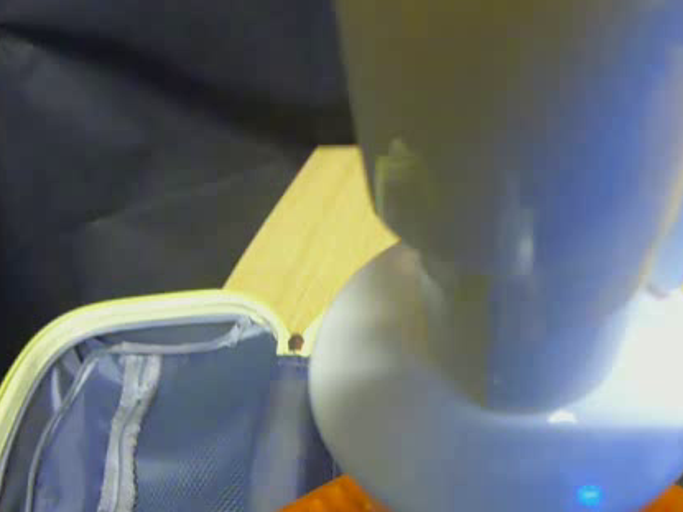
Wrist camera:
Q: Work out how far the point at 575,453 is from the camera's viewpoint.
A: Approximately 6.6cm
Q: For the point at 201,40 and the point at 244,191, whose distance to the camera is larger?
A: The point at 244,191
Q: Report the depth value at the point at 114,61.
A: Approximately 56.8cm
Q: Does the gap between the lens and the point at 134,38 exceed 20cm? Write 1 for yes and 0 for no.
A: 1
